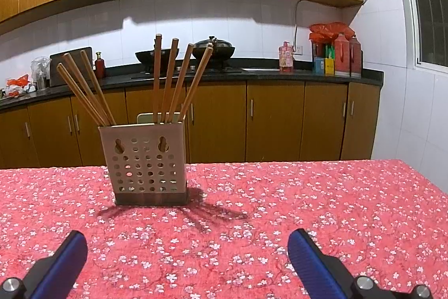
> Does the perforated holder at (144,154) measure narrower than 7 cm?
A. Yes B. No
B. No
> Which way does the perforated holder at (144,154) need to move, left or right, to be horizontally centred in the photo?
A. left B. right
B. right
